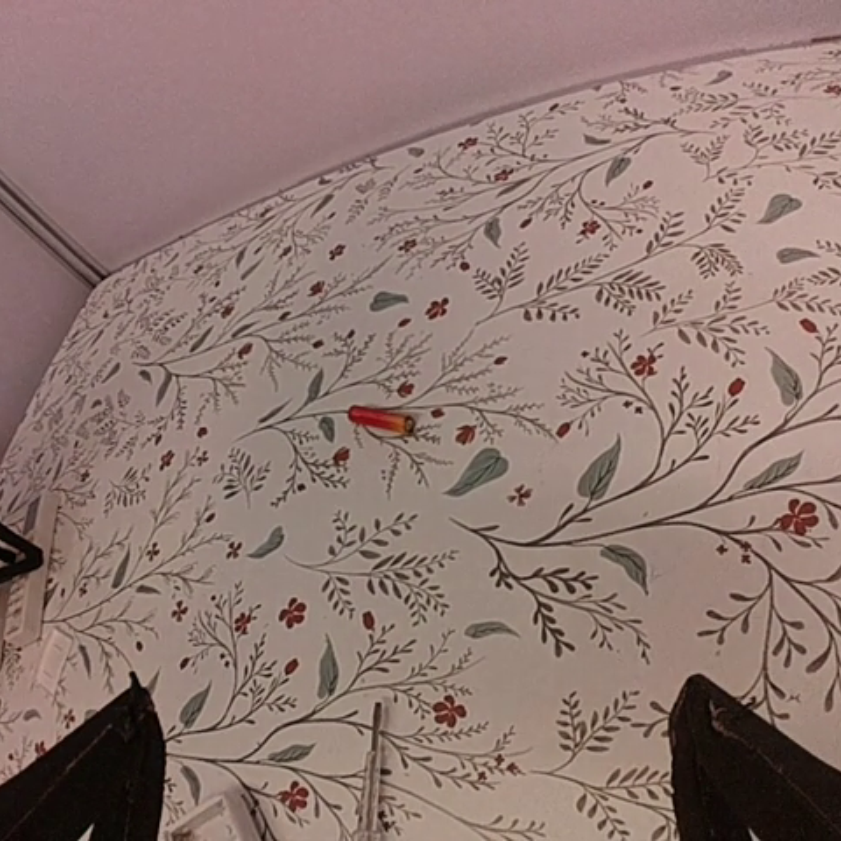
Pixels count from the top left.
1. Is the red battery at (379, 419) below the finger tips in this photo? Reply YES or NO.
NO
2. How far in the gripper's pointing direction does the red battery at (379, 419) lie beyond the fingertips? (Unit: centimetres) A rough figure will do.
24
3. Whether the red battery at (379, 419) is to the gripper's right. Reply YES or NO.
NO
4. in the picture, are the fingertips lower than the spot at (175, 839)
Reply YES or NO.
NO
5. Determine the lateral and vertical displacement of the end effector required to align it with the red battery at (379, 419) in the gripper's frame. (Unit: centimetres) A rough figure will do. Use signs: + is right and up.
-2, -5
